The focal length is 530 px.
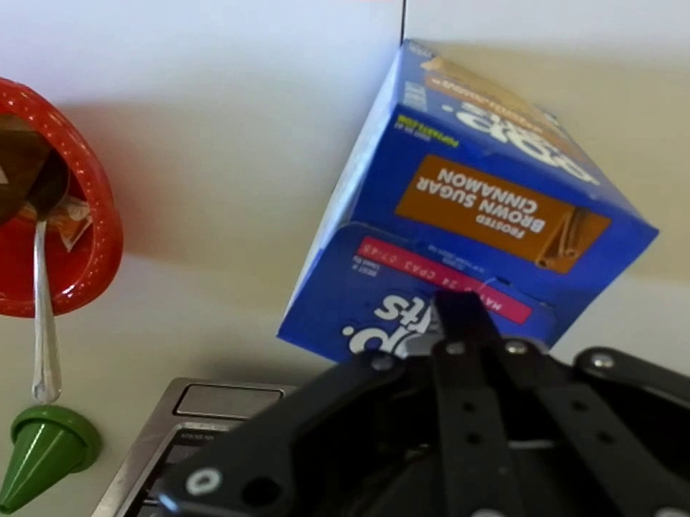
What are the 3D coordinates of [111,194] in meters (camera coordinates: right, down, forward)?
(-0.122, -0.034, 0.281)

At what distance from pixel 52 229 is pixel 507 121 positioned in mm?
278

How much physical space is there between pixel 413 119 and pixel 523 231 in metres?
0.05

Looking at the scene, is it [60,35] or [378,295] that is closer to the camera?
[378,295]

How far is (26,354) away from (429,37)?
0.36 metres

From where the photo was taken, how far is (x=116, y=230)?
0.943 feet

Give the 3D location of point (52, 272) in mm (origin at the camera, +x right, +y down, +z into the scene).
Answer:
(-174, 8, 322)

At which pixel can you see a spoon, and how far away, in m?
(44, 337), 0.314 m

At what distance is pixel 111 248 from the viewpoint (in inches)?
11.51

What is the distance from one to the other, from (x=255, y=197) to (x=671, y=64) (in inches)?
9.11

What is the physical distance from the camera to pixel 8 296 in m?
0.32

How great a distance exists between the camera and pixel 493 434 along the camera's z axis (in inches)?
3.48

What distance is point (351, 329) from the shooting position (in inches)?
7.14

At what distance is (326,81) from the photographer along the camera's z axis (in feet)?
0.92

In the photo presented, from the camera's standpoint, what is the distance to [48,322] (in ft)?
1.03

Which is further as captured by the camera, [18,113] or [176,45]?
[176,45]

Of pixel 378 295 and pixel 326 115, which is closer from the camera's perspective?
pixel 378 295

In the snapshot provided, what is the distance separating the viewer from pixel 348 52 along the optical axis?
10.72 inches

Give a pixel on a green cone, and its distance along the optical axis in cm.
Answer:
[48,453], 41.9 cm

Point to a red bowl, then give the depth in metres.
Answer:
(98, 215), 0.282 metres
